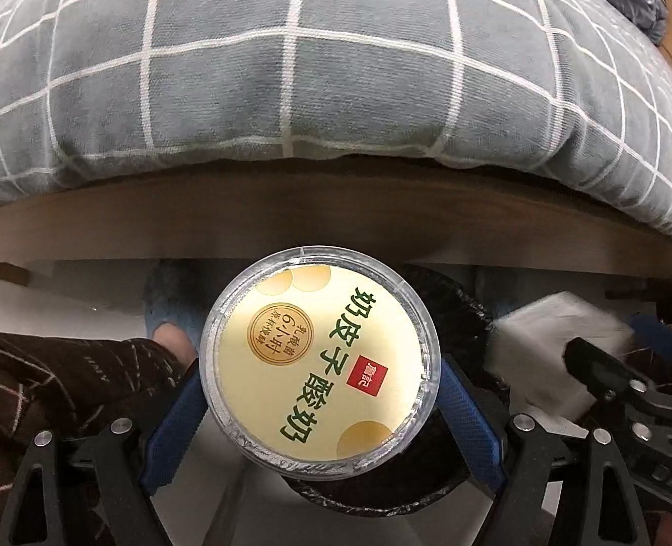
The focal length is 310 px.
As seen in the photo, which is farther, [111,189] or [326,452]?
[111,189]

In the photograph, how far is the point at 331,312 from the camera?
0.111m

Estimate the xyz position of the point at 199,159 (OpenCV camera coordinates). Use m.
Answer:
(-0.049, -0.041, 0.099)

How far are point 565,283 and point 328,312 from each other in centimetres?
77.1

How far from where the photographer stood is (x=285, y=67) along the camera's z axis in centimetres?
7.3

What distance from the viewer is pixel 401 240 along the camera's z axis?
25.2 cm

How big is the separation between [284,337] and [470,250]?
0.234m

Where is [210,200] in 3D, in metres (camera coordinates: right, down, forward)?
(-0.075, -0.044, 0.171)

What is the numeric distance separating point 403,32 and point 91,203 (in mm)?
203

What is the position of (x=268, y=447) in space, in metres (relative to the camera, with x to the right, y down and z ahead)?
(-0.021, 0.055, 0.085)

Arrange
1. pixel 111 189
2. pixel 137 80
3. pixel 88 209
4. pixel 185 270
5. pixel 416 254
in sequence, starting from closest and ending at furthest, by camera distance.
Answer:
1. pixel 137 80
2. pixel 111 189
3. pixel 88 209
4. pixel 416 254
5. pixel 185 270

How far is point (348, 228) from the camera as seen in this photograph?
0.226 meters

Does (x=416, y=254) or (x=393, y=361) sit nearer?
(x=393, y=361)

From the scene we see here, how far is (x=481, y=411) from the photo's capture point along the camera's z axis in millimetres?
77

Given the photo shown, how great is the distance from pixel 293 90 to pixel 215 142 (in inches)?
1.25

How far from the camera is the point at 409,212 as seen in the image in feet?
0.644

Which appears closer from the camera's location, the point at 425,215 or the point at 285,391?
the point at 285,391

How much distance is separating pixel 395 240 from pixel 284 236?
9.1 cm

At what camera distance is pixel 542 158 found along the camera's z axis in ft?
0.311

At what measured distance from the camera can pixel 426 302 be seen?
1.155ft

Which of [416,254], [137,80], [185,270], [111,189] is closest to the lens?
[137,80]

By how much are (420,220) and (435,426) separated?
0.294 metres

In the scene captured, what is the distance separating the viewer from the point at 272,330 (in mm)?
105
